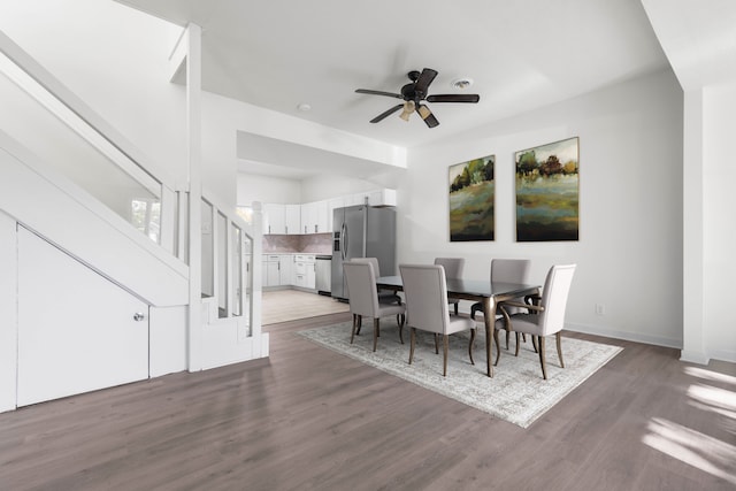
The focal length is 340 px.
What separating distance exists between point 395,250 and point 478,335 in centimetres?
268

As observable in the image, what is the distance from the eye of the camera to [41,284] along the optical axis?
2285 millimetres

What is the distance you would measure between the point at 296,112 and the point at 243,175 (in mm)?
4333

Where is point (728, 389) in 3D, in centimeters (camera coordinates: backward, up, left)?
(-246, -103, -258)

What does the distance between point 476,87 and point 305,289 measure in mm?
5785

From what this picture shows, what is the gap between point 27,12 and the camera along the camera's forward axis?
10.1ft

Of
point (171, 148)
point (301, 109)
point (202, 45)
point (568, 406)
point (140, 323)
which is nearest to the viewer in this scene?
point (568, 406)

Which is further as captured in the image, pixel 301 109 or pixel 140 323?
pixel 301 109

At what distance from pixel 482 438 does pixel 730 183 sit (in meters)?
3.26

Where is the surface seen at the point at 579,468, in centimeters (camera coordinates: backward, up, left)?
(-160, -104, -98)

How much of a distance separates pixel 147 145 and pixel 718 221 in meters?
5.48

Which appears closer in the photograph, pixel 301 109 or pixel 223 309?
pixel 223 309

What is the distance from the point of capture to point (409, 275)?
296 centimetres

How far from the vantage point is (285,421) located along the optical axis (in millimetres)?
2031

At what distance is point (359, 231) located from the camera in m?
6.29

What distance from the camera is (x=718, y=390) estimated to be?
7.97 feet

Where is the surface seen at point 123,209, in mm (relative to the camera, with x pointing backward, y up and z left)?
(-3451, 359, 2459)

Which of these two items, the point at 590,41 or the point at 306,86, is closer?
the point at 590,41

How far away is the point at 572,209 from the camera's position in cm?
407

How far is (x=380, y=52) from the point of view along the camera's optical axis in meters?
3.14

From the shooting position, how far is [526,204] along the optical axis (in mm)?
4449

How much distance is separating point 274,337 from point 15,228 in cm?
243

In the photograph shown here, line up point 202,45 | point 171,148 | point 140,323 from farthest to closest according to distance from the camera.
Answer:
point 171,148, point 202,45, point 140,323
